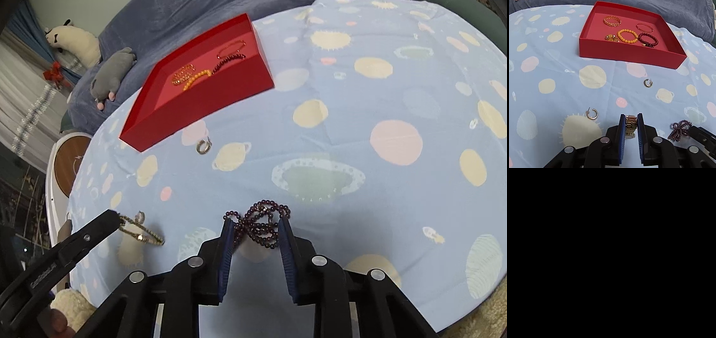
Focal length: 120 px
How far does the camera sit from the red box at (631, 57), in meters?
0.24 metres.
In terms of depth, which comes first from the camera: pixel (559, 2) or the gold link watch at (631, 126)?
The gold link watch at (631, 126).
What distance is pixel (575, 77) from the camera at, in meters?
0.21 metres.
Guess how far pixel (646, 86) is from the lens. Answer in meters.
0.22 metres.
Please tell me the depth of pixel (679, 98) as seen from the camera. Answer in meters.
0.22 metres.
